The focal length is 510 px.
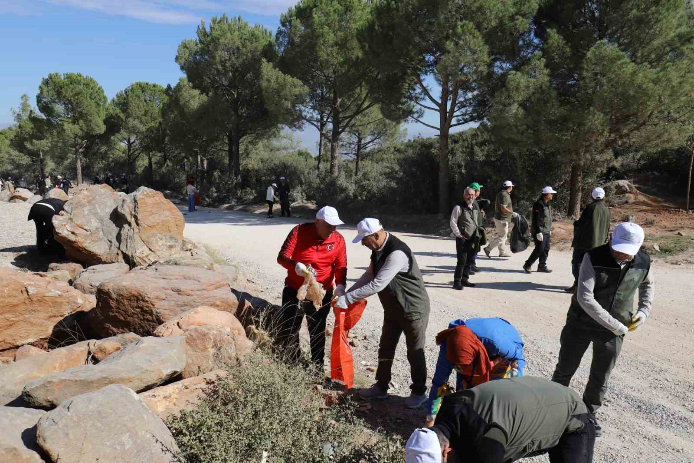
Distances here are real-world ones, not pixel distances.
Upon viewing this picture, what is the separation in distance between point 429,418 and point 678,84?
13.2 metres

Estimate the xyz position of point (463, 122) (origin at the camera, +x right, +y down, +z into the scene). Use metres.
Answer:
(3.96, -3.69, 17.27)

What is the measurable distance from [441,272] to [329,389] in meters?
5.73

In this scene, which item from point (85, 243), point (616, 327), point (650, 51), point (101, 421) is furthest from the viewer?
point (650, 51)

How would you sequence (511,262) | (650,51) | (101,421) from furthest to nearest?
(650,51) > (511,262) > (101,421)

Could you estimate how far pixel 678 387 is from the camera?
16.8 ft

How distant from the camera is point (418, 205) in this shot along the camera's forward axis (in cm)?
1850

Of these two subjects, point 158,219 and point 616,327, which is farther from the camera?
point 158,219

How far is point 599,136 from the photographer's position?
13.9 metres

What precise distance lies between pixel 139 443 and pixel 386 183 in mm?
16940

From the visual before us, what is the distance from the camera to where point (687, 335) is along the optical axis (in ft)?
21.4

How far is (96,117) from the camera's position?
33.7 metres

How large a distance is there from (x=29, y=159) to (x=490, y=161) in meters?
42.5

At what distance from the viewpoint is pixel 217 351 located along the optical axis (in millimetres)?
4723

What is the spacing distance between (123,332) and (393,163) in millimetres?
15879

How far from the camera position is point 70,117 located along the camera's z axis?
3412cm

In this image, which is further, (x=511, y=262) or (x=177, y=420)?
(x=511, y=262)

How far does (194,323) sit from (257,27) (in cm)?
2538

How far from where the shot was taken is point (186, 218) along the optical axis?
19453mm

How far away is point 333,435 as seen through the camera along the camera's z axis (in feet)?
12.0

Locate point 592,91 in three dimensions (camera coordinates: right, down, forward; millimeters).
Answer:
(6652, -3787, 13812)

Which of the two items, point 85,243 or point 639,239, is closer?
point 639,239

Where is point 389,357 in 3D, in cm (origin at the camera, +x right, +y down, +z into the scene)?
(39, 115, 469)
